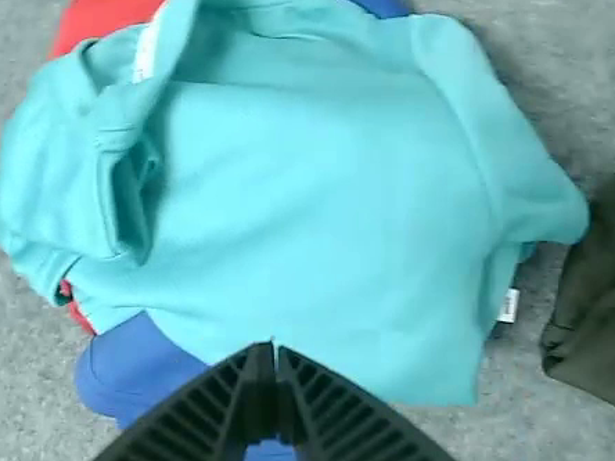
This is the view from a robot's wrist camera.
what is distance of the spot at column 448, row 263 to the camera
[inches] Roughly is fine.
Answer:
about 9 in
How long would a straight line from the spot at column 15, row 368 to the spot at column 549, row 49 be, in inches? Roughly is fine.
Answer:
about 13 in
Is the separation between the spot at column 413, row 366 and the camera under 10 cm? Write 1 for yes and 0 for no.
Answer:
0
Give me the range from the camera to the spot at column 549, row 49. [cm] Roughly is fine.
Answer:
about 30 cm
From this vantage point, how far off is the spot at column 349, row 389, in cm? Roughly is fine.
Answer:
about 11 cm
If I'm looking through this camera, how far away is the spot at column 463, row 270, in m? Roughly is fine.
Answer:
about 0.22 m
